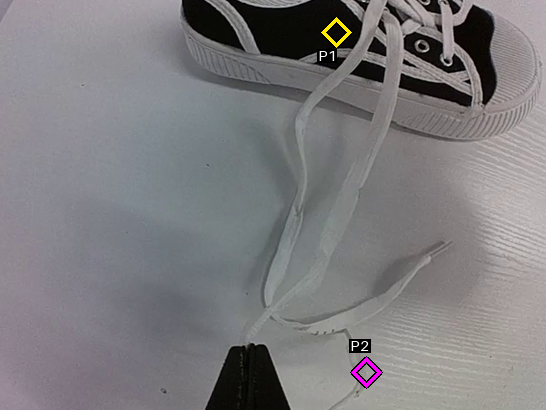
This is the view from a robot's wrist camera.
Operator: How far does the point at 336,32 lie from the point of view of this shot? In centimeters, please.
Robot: 15.4 cm
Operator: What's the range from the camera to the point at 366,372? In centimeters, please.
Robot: 18.2 cm
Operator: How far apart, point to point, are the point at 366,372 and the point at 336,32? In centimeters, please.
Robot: 19.7 cm
